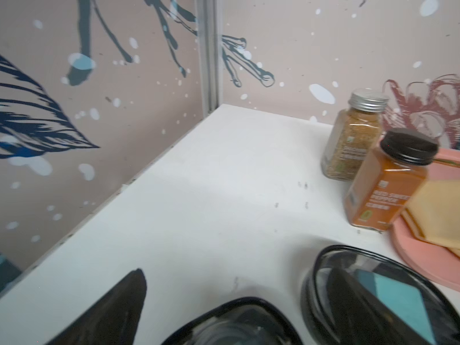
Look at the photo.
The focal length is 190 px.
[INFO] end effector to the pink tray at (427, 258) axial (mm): 80
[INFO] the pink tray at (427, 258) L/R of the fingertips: right
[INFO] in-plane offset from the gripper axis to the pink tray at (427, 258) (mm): 202 right; 82 down
